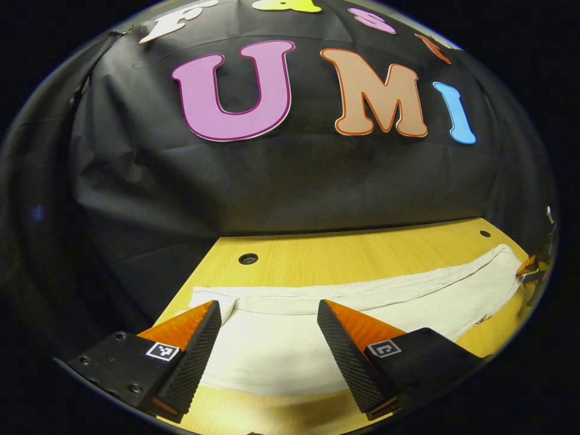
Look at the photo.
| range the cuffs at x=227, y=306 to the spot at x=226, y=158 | 35.0 cm |
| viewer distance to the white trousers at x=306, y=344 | 21.1 cm |
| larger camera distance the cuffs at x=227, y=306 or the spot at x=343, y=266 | the spot at x=343, y=266 |
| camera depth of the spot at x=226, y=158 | 40.6 cm |
